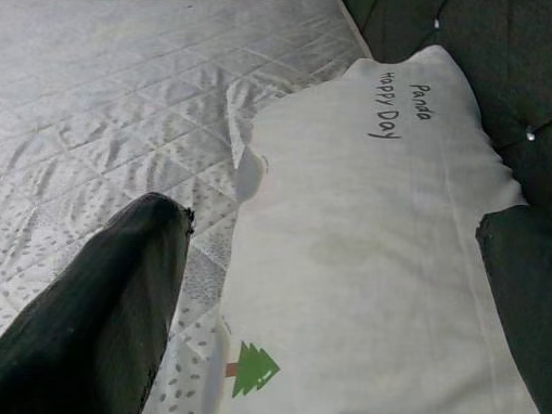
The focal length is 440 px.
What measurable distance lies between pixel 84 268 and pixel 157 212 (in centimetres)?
2.1

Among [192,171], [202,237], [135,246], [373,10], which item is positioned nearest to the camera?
[135,246]

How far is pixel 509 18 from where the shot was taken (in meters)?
0.444

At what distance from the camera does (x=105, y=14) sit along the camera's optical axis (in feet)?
3.743

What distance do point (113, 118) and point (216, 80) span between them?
0.215 meters

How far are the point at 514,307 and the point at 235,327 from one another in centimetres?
30.9

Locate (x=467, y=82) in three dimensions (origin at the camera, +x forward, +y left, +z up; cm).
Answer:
(52.8, -23.7, 15.3)

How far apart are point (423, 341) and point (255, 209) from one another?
0.212 metres

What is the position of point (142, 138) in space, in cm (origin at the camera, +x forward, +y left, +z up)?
(74.9, 22.1, 11.5)

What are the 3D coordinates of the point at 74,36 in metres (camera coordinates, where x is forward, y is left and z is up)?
(1.043, 0.465, 0.396)

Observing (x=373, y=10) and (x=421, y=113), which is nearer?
(x=421, y=113)

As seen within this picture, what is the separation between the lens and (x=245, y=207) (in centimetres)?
45.6

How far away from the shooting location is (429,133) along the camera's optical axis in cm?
43.1

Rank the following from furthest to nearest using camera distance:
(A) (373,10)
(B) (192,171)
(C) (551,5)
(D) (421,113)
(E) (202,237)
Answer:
(A) (373,10)
(B) (192,171)
(E) (202,237)
(D) (421,113)
(C) (551,5)

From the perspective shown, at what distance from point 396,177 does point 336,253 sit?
95 millimetres

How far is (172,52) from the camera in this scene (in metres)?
0.978

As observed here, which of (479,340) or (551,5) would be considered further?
(551,5)

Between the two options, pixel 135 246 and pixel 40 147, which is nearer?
pixel 135 246

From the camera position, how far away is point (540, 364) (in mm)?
78

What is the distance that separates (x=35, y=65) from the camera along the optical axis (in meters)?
0.942

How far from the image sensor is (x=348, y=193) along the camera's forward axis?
1.277ft

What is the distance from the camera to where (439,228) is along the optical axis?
1.132ft

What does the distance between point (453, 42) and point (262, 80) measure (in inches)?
16.14
